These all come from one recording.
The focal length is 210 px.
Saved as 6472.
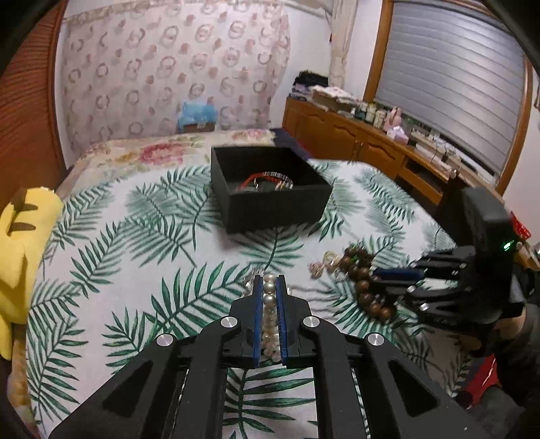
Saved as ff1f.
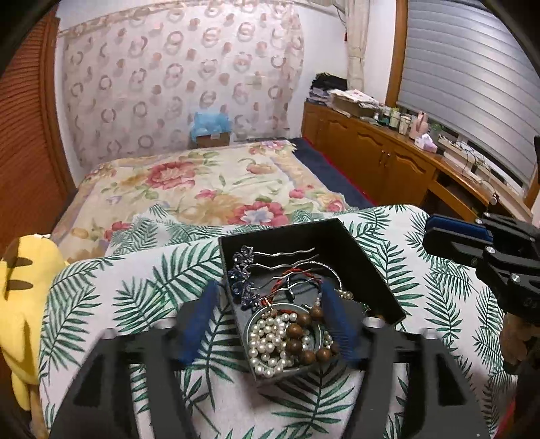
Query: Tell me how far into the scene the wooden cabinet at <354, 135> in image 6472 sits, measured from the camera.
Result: It's roughly 1.386 metres from the lens.
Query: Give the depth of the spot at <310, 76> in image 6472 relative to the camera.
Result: 1.704 metres, roughly.
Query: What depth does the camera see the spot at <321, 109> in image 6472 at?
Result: Its depth is about 1.614 metres.
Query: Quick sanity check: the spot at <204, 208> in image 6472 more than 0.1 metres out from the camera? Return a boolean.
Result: True
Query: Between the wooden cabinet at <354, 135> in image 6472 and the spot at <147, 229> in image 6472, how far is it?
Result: About 1.592 metres.
